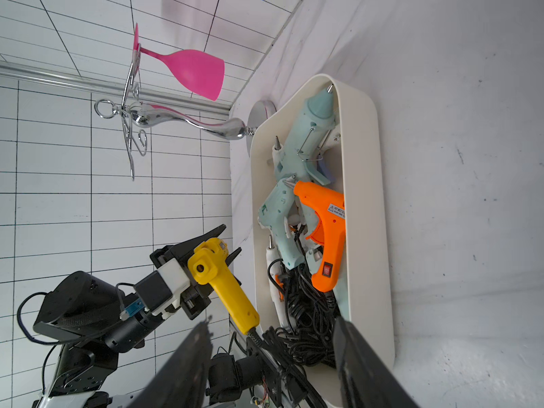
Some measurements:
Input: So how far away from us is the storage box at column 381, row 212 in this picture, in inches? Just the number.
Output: 10.6
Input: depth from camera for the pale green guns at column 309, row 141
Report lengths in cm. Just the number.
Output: 30.1
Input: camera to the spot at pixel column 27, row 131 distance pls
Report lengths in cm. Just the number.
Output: 66.9
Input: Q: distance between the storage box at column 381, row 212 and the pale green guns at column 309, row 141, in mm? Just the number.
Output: 122
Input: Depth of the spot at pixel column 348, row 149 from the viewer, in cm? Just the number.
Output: 24.0
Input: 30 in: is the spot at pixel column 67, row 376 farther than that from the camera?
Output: Nope
